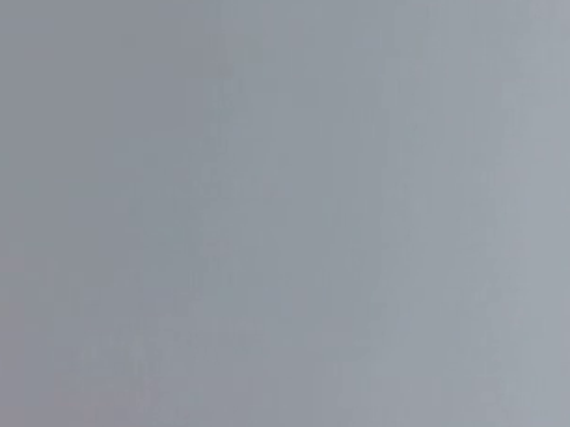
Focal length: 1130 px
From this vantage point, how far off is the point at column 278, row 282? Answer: approx. 57.5 cm
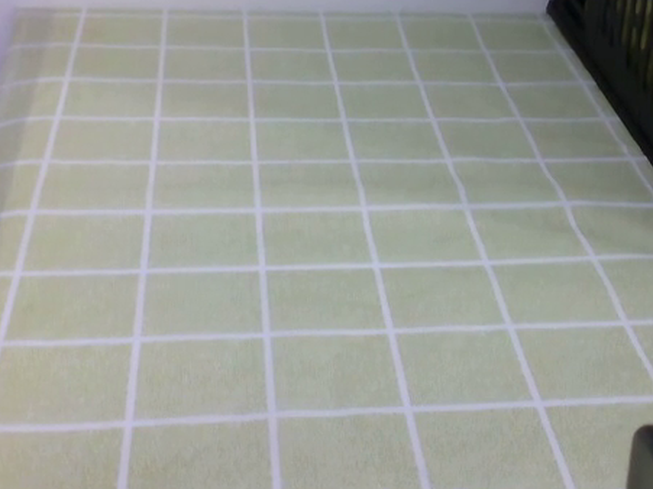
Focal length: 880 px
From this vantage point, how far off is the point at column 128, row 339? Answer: approx. 34.3 cm
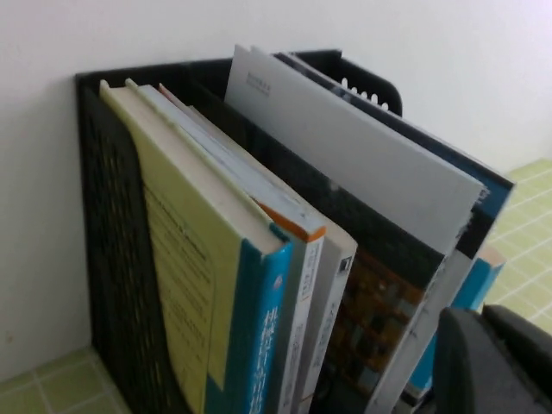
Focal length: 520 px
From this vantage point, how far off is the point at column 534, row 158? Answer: approx. 101.7 cm
